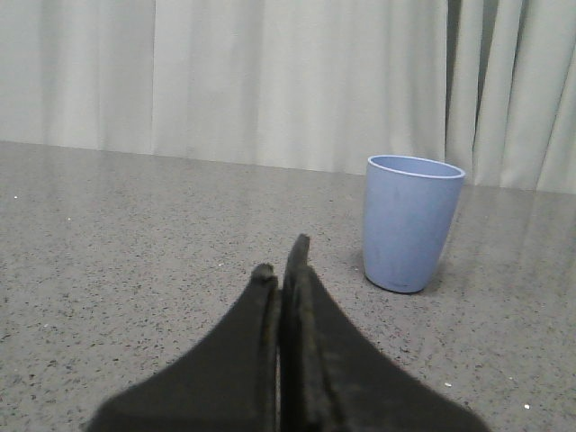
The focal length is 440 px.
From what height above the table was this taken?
The camera is 173 mm above the table.
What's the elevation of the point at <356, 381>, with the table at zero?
The point at <356, 381> is 128 mm above the table.
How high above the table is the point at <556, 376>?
Measured up from the table, the point at <556, 376> is at 0 mm.
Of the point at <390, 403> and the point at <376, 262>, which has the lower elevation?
The one that's lower is the point at <376, 262>.
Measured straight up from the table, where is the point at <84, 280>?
Relative to the table, the height of the point at <84, 280> is 0 mm.
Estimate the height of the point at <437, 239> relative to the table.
Measured up from the table, the point at <437, 239> is at 53 mm.
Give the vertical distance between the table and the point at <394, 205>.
Measured up from the table, the point at <394, 205> is at 78 mm.
